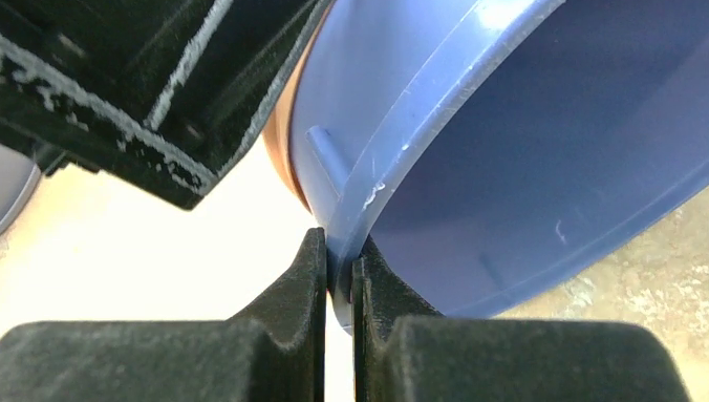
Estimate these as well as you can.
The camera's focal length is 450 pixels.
(1) Estimate the true distance between the spot at pixel x=594, y=244 and the spot at pixel x=325, y=242. Tell me briefly.
Solution: Best guess: 16.2 cm.
(2) Estimate the true distance between the spot at pixel x=544, y=311 and the spot at pixel x=241, y=188. Tell me briefly.
Solution: Best guess: 25.1 cm.
(3) Estimate the true distance between the spot at pixel x=393, y=127 and the spot at pixel x=537, y=367. Tell me briefly.
Solution: Best guess: 6.7 cm.
(4) Is the spot at pixel x=544, y=311 in front of the spot at pixel x=158, y=69, as seen from the camera? Reply YES or NO.
Solution: NO.
(5) Tell me: the spot at pixel x=393, y=127 or the spot at pixel x=594, y=244, which is nearer the camera? Answer in a sentence.
Solution: The spot at pixel x=393, y=127 is the nearer one.
(6) Distance of the spot at pixel x=241, y=188 from the lens? Tell me briefly.
Solution: Somewhere near 38.7 cm.
